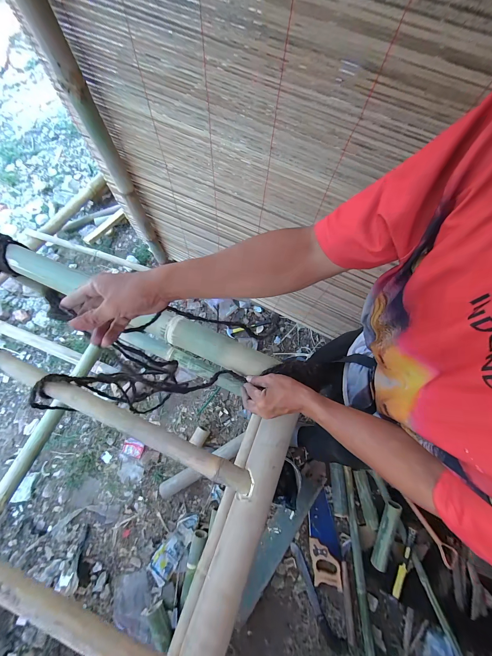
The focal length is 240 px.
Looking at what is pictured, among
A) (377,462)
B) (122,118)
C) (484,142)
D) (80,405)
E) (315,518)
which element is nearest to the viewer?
(484,142)

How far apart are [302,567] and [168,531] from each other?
62.7 centimetres

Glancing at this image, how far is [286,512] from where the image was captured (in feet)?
3.593

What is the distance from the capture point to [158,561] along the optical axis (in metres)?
1.088

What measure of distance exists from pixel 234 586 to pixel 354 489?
40.05 inches

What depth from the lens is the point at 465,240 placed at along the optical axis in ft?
0.680

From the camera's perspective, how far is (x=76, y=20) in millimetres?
578

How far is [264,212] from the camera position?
2.827 feet

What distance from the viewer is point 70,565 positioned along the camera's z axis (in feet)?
3.532

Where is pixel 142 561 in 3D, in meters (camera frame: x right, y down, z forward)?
(-0.466, 1.054, 1.099)

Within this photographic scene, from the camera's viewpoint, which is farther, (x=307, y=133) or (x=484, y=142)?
(x=307, y=133)

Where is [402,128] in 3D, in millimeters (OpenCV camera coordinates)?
(316, -404, 492)

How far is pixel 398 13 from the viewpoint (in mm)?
381

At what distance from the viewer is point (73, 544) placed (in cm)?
110.7

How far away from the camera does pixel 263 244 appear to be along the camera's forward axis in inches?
13.13

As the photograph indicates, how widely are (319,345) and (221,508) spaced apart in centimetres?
93.3

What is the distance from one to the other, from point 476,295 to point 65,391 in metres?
0.668

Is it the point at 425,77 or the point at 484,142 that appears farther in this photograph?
the point at 425,77

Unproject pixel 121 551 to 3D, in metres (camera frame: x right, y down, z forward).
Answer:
(-0.573, 1.025, 1.116)

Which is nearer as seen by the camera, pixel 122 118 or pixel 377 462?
pixel 377 462

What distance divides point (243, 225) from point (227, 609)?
1.027 meters

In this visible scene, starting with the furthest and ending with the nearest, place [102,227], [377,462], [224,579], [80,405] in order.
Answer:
[102,227] > [80,405] > [224,579] > [377,462]

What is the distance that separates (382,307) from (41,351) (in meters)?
1.685
